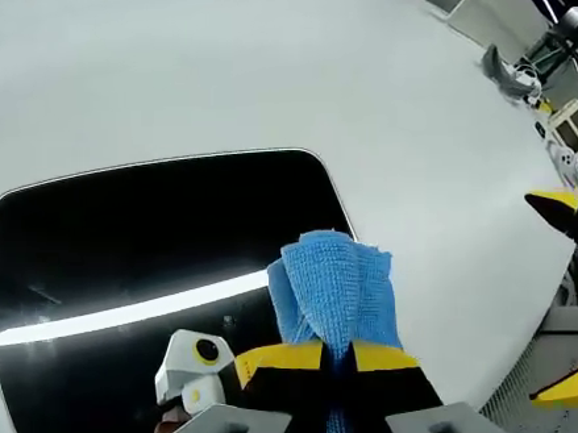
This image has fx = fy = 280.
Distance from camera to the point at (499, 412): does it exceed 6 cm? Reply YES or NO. YES
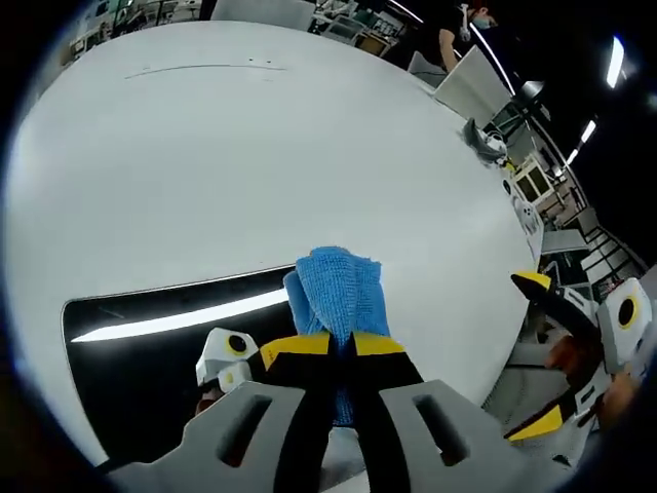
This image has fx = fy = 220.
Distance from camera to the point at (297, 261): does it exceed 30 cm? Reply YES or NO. NO
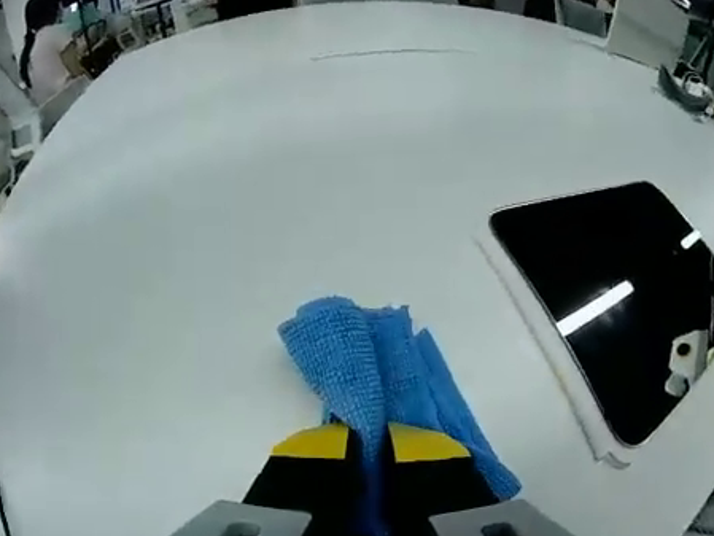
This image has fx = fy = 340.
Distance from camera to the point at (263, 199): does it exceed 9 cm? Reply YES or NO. YES
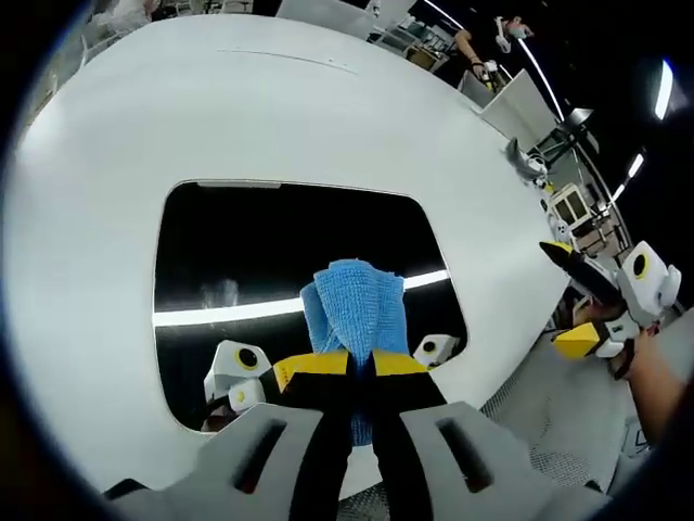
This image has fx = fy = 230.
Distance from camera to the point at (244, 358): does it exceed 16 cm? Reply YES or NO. NO
